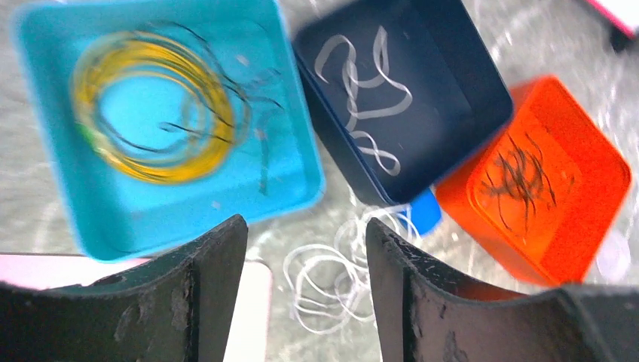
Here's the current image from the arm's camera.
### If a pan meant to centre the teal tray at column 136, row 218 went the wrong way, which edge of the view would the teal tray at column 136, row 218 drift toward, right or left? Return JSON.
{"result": "left"}

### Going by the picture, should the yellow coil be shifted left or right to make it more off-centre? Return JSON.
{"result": "left"}

